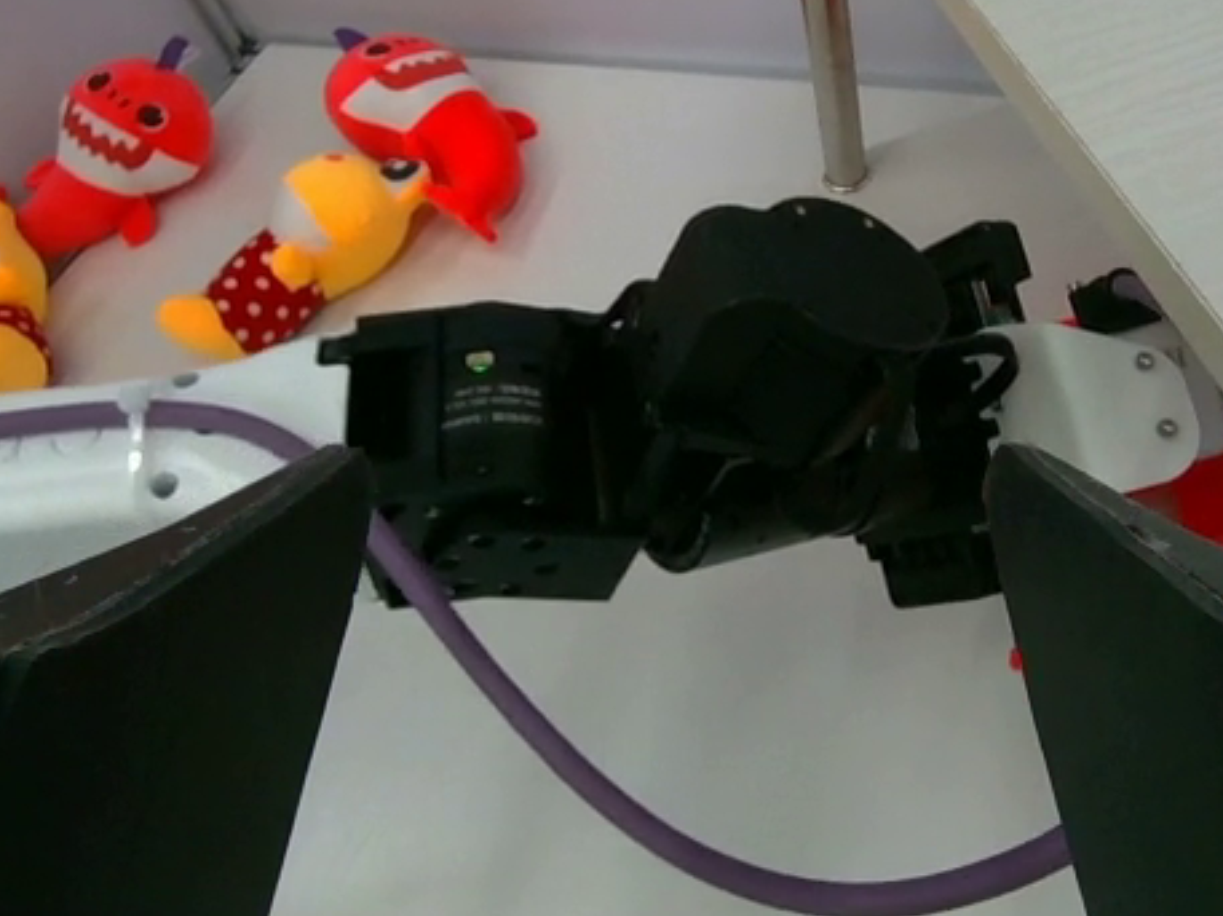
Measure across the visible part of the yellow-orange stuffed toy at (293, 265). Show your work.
True size ~ 18.3 cm
Edge pixels: (209, 355), (391, 162)
Size in pixels = sqrt((391 - 209)**2 + (355 - 162)**2) = 265 px
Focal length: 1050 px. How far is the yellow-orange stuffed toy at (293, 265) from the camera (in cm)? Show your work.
Depth = focal length * true size / size in pixels = 1050 * 18.3 / 265 = 72.5 cm
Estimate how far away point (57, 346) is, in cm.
80.6
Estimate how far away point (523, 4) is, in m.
0.91
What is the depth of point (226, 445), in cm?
27.2
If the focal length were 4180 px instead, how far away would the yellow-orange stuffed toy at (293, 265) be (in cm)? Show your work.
Depth = focal length * true size / size in pixels = 4180 * 18.3 / 265 = 288.7 cm
